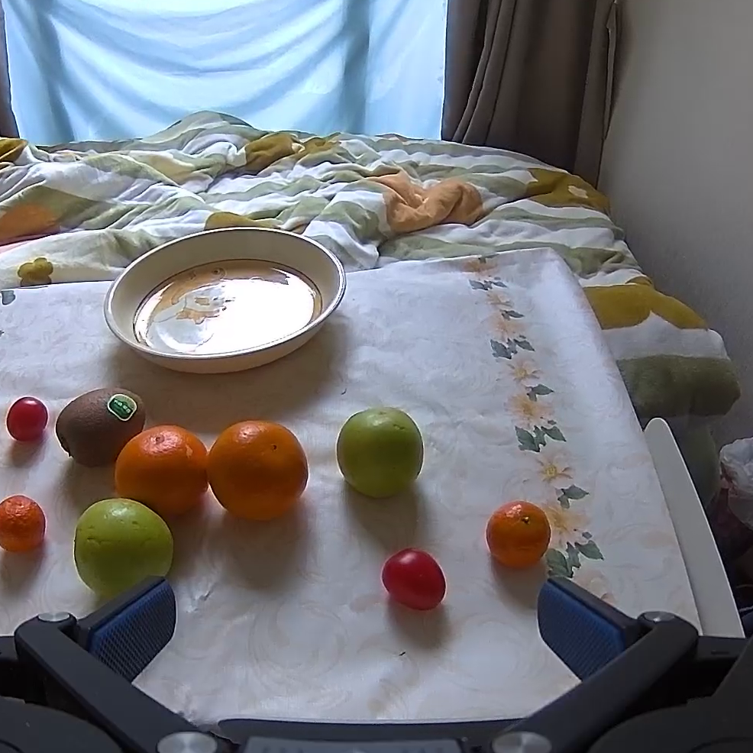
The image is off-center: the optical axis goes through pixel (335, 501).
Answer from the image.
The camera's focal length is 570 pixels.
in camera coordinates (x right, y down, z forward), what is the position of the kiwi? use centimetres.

(-15.6, -1.6, 33.0)

